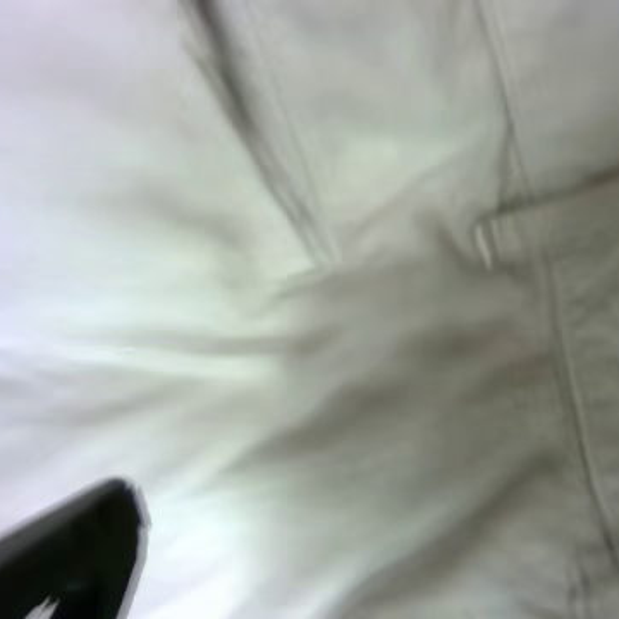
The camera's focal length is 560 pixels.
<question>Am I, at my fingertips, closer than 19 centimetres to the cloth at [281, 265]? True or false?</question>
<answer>True.</answer>
